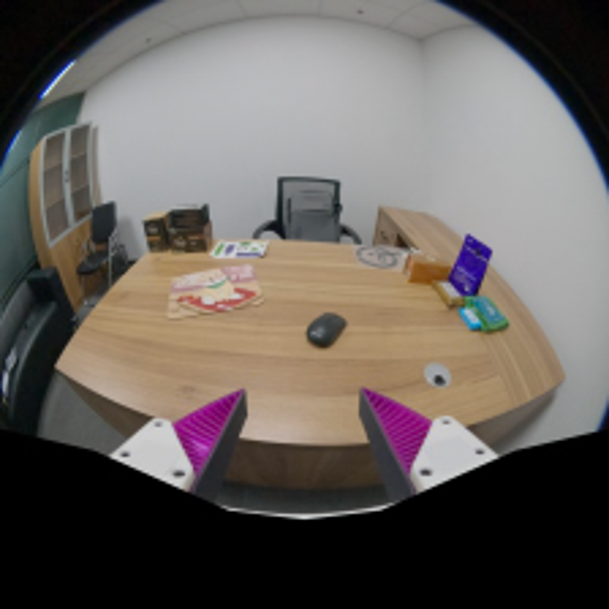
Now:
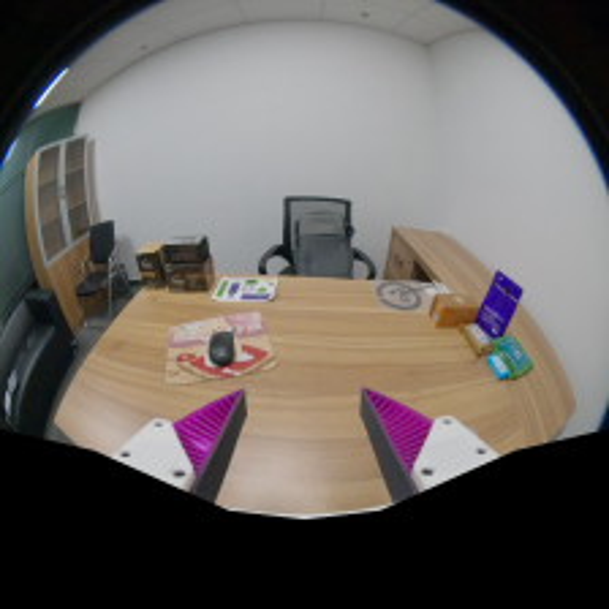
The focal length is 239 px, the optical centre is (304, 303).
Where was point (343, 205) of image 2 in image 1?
[333, 185]
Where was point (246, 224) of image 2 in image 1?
[241, 203]
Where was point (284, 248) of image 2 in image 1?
[276, 224]
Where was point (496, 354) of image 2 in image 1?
[468, 308]
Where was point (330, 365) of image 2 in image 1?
[310, 303]
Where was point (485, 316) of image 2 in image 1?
[457, 276]
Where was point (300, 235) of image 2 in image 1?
[291, 211]
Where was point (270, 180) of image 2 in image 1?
[265, 163]
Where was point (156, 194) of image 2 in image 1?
[156, 176]
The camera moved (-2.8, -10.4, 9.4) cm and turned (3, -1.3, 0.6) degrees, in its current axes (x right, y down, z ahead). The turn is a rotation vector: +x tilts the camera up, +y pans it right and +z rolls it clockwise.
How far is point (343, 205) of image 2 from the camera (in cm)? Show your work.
In image 1: (333, 185)
Lens distortion: too large to triangulate
Estimated depth ≈ 139.2 cm
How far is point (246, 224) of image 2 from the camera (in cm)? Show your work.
In image 1: (241, 203)
Lens distortion: too large to triangulate
Estimated depth ≈ 180.4 cm
